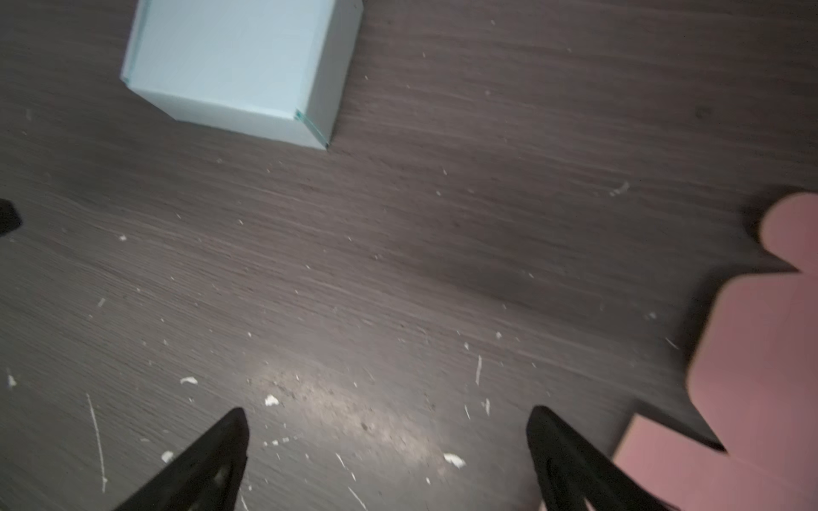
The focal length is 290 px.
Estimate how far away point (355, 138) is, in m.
0.214
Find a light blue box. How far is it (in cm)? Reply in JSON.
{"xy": [240, 66], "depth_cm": 19.0}
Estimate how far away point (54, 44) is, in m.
0.288
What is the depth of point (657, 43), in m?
0.176
